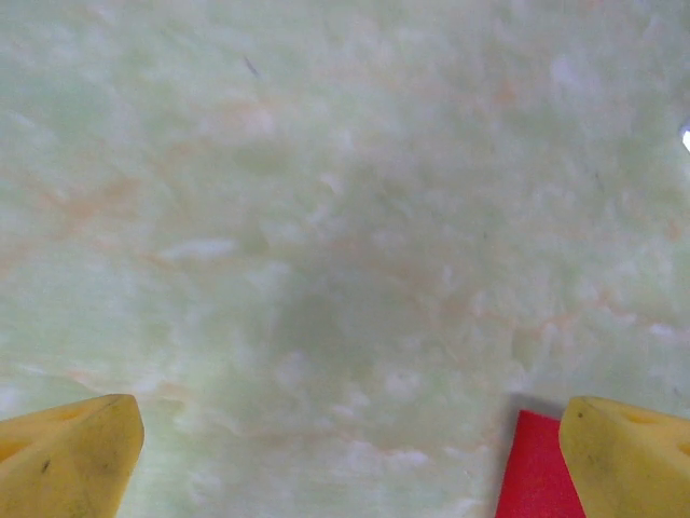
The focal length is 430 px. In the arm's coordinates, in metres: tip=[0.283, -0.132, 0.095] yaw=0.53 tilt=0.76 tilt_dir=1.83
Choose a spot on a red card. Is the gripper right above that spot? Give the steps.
Red card: at (537, 490)
Where the gripper would land: (300, 373)
Gap right in the picture ~ 0.094 m
Gap up in the picture ~ -0.045 m
Picture right, in the arm's axes = (cos(yaw), sin(yaw)) = (cos(0.53), sin(0.53)) = (0.863, 0.506)
Picture up, in the arm's axes = (-sin(yaw), cos(yaw)) = (-0.506, 0.863)
Move = gap right * picture right + gap up * picture up = 0.094 * (0.863, 0.506) + (-0.045) * (-0.506, 0.863) = (0.104, 0.009) m
New position = tip + move = (0.283, -0.132) + (0.104, 0.009) = (0.387, -0.123) m
Distance to move = sqrt(0.104**2 + 0.009**2) = 0.104 m
Lined up (within 0.02 m)? 0.104 >= 0.02, so no
